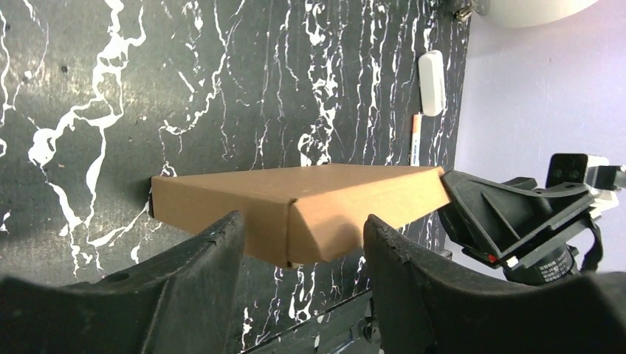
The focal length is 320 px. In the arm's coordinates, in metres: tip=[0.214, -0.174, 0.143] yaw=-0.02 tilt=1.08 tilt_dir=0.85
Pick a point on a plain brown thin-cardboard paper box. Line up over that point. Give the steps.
Plain brown thin-cardboard paper box: pixel (305, 206)
Spot straight below the gripper: (302, 217)
Error right in the image ≈ -0.009 m
Error up in the image ≈ 0.009 m
Image right, in the arm's axes = (cos(yaw), sin(yaw)) = (cos(-0.02), sin(-0.02)) = (1.000, -0.020)
Image up, in the arm's axes = (-sin(yaw), cos(yaw)) = (0.020, 1.000)
Move = error right × image right + error up × image up = -0.009 × (1.000, -0.020) + 0.009 × (0.020, 1.000) = (-0.009, 0.009) m
Target = tip + move = (0.214, -0.174) + (-0.009, 0.009) = (0.205, -0.165) m
Distance to move = √((-0.009)² + 0.009²) = 0.013 m
Already lined up (within 0.02 m)? 0.013 < 0.02, so yes
